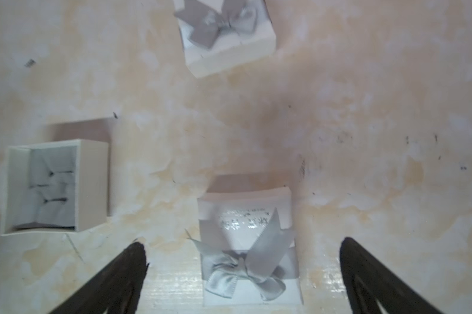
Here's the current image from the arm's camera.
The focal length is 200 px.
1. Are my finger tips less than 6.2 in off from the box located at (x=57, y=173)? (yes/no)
No
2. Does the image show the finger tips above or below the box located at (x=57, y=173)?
Below
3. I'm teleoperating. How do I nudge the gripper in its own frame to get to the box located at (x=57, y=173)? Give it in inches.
Left 7.8 in; down 1.5 in; forward 4.3 in
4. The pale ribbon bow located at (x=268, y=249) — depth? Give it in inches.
5.9 in
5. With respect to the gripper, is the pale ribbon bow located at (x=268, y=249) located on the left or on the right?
Right
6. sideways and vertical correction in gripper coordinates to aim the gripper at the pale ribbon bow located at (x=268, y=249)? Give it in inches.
Right 0.7 in; down 1.9 in
